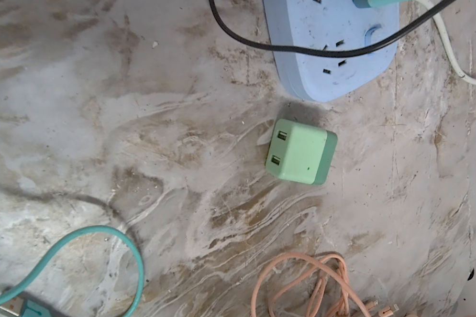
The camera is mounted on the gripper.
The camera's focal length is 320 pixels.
### Which of the green adapter at (300, 154) and the power strip is at the front, depth-wise?
The power strip.

### Give me the width of the green adapter at (300, 154), please. Roughly is fine.
About 49 mm.

